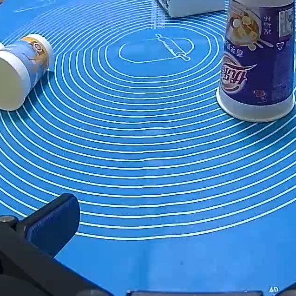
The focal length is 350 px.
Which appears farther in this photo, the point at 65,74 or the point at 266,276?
the point at 65,74

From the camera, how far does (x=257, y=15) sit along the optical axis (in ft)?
0.821

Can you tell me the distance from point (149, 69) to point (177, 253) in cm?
23.4

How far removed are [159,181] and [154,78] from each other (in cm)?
14.6

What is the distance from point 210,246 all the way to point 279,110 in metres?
0.149

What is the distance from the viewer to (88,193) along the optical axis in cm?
28.0

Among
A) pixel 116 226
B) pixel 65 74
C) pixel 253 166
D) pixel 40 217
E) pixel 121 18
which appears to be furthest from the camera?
pixel 121 18

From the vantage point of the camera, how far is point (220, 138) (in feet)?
1.001

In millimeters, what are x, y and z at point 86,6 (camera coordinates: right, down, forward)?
(-114, -244, 569)

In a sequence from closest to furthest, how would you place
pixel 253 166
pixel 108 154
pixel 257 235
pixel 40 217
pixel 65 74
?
pixel 40 217, pixel 257 235, pixel 253 166, pixel 108 154, pixel 65 74

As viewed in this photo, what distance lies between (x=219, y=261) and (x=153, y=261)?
1.74 inches

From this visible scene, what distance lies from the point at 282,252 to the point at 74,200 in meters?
0.152

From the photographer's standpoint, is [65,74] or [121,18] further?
[121,18]

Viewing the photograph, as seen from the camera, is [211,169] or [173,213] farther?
[211,169]

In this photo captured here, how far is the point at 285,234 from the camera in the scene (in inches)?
8.99

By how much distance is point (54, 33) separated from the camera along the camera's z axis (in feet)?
1.660

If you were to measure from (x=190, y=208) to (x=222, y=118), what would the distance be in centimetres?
10.5

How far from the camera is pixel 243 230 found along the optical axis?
237 millimetres

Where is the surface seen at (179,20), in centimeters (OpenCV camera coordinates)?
(4.3, -18.5, 48.3)

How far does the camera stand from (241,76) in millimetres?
292

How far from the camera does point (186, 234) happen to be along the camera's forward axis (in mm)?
242

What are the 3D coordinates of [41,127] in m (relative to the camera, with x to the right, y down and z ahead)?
(-0.110, -0.020, 0.347)

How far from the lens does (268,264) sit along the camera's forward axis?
0.214 m
